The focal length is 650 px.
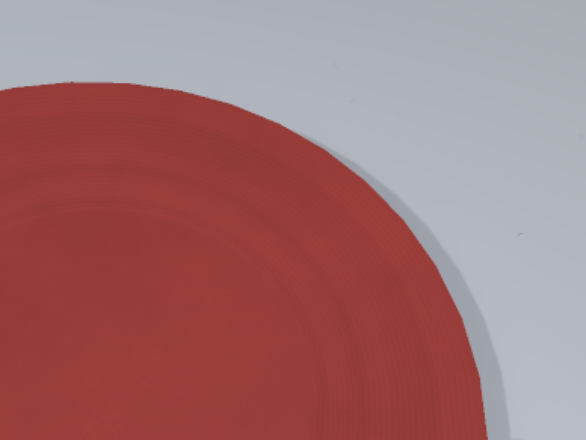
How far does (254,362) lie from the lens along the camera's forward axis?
206mm

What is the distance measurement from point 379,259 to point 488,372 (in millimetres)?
54

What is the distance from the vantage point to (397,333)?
0.689 feet

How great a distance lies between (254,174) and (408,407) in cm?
10.0

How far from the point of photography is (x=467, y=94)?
1.008ft

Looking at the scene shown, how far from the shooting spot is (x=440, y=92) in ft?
1.00

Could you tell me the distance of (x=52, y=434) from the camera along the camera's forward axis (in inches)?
7.20

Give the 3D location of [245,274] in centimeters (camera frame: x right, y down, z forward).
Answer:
(-1.7, 1.9, 22.6)

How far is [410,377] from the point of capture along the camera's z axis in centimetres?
20.1

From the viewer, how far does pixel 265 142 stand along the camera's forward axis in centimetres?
24.7

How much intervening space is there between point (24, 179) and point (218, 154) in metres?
0.07

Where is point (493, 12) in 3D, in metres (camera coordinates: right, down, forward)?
(0.104, -0.108, 0.349)

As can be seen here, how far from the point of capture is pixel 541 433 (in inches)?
8.32
